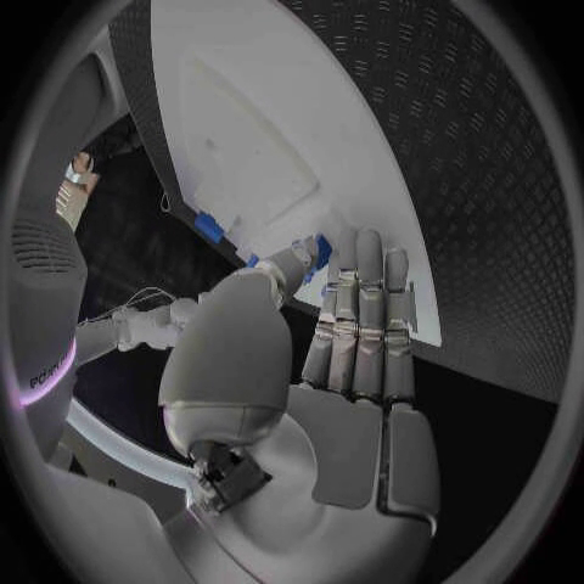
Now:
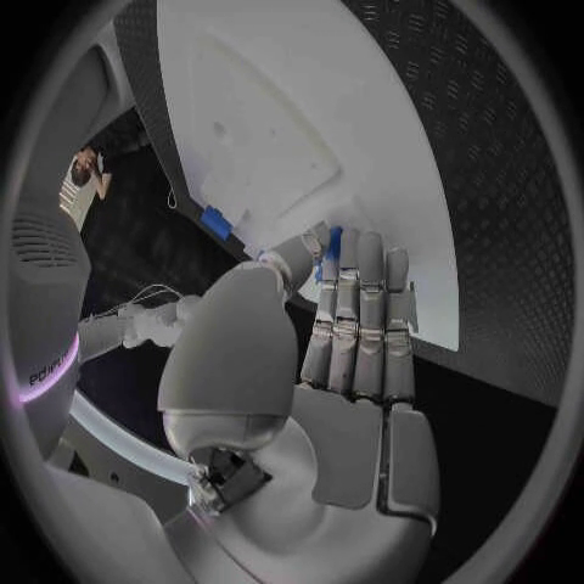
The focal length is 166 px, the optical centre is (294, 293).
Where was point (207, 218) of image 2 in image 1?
[200, 222]
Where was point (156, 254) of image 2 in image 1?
[149, 257]
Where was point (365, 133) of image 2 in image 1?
[338, 152]
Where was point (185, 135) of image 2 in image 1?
[179, 147]
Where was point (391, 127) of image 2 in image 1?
[361, 146]
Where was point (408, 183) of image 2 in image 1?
[378, 194]
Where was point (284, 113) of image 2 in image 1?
[267, 136]
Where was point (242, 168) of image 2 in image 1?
[232, 180]
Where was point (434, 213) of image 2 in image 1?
[405, 220]
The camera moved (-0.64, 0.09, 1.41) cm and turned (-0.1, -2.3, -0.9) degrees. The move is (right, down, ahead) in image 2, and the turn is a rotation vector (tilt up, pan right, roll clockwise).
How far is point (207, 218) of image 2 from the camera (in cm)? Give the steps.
In image 1: (200, 222)
Lens distortion: too large to triangulate
Depth ≈ 25.3 cm
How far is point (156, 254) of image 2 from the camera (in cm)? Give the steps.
In image 1: (149, 257)
Lens distortion: too large to triangulate
Depth ≈ 84.7 cm
